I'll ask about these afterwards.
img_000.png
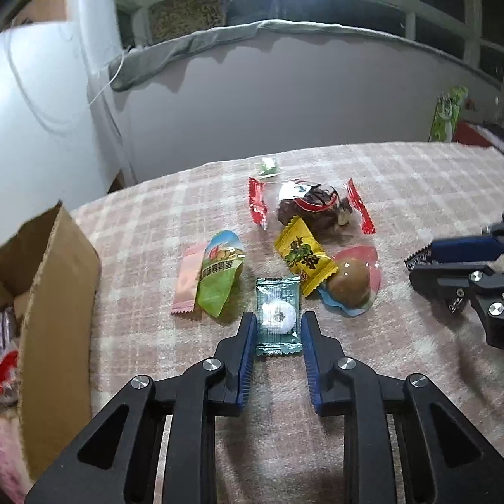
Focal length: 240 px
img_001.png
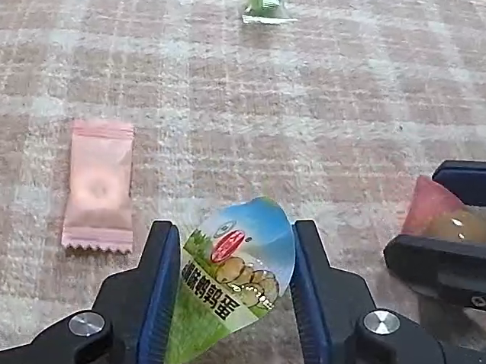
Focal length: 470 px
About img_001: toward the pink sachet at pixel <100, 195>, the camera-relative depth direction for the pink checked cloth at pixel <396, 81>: closer
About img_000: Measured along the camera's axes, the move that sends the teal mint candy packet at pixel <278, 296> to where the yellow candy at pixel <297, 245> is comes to 12mm to the right, 29mm up and 12mm forward.
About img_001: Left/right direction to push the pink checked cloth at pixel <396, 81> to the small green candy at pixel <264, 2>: left.
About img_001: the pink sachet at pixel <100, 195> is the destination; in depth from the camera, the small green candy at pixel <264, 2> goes closer
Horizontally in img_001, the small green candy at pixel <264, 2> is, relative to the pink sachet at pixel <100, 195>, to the right.
